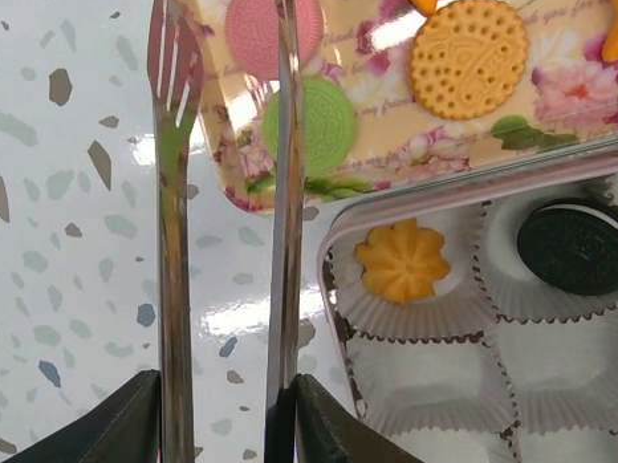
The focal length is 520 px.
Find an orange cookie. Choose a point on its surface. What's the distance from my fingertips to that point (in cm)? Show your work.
Where the fingertips would meet: at (226, 383), depth ≈ 14.8 cm
Orange cookie: at (472, 47), depth ≈ 21.2 cm
Ahead = object depth − fingertip depth = 21.2 − 14.8 = 6.4 cm
Right of the fingertips ≈ 9.8 cm
Down from the fingertips ≈ -12.8 cm
Distance = √(ahead² + right² + down²) = √(6.4² + 9.8² + (-12.8)²) = 17.3 cm
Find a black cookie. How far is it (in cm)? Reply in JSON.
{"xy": [581, 246], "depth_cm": 21.1}
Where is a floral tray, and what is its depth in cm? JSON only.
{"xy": [572, 100], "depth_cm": 22.0}
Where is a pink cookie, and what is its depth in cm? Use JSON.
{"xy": [251, 13], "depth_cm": 23.9}
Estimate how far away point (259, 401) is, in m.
0.316
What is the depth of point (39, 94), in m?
0.282
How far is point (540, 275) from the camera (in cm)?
23.4
